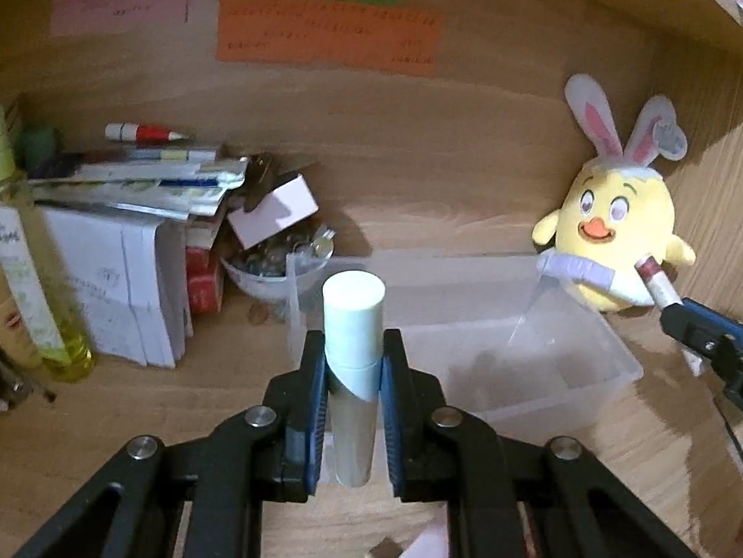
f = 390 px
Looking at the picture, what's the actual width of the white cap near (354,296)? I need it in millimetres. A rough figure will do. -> around 15 millimeters
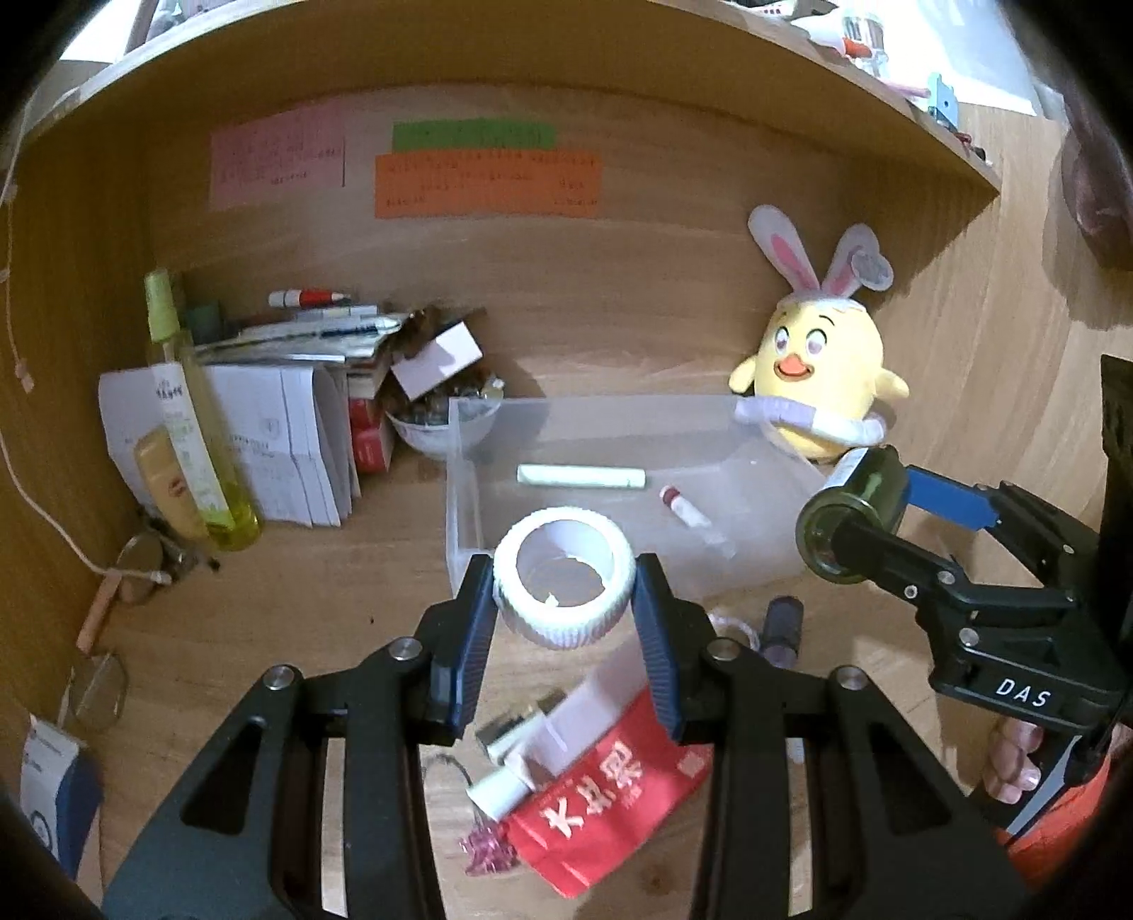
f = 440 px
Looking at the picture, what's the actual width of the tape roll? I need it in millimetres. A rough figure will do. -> around 36 millimeters
